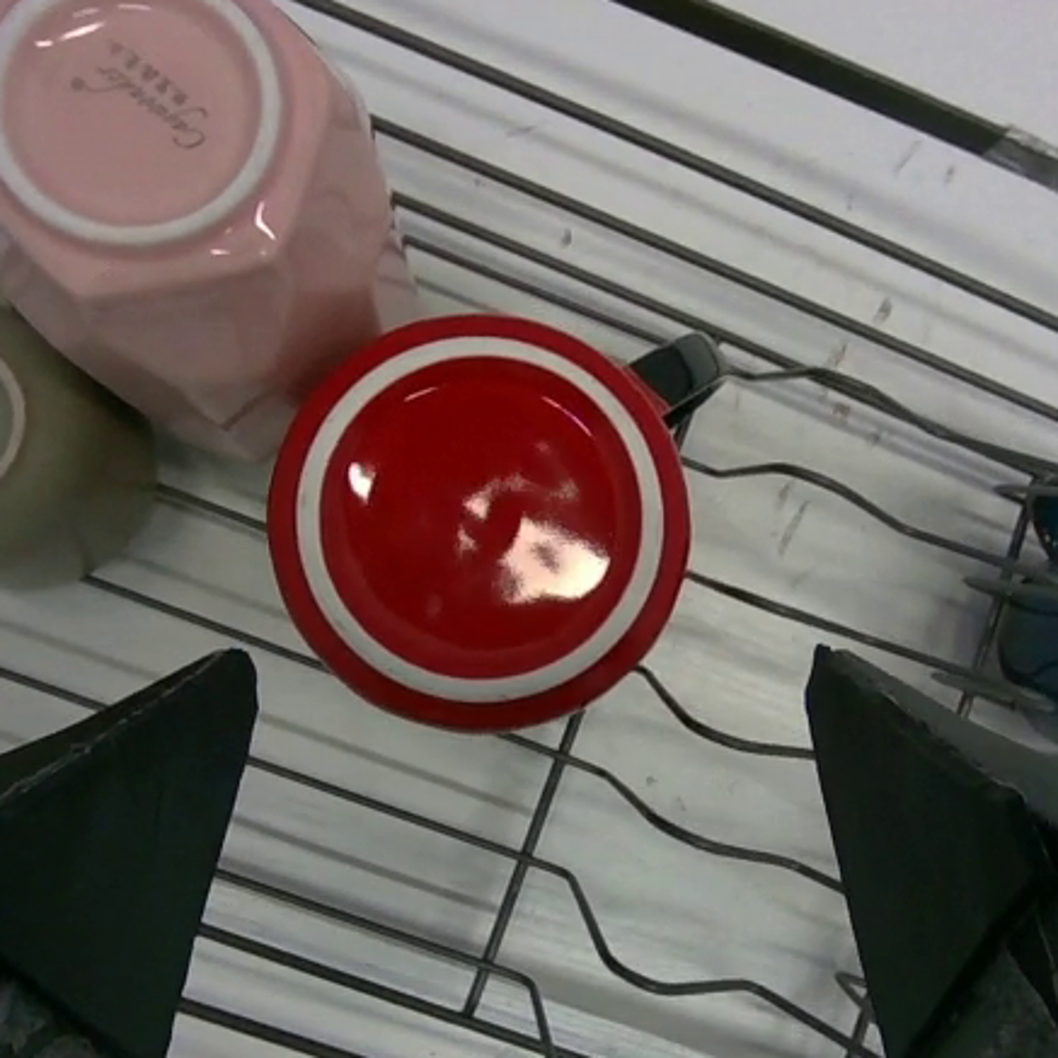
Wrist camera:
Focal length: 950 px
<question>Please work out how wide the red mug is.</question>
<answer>Approximately 7.9 cm.</answer>
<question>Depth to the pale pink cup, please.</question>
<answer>Approximately 14.9 cm.</answer>
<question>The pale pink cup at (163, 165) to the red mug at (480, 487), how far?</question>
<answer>Approximately 7.4 cm.</answer>
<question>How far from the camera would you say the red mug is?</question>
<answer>Approximately 17.7 cm.</answer>
